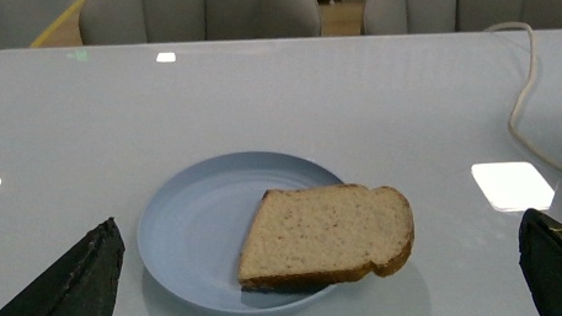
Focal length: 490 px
(1) How far is the pale blue plate @ [194, 226] from the fingertips, broken down into sideways, up-down and forward-back in centimeters?
Solution: 7.1 cm left; 24.9 cm down; 26.1 cm forward
(2) Q: in the gripper frame, how should the end effector translate to align with the bread @ [324, 234] in centimeters?
Solution: 4.1 cm right; 21.7 cm down
(3) What distance separates the bread @ [324, 234] from the camera in centimeters?
Solution: 39.9 cm
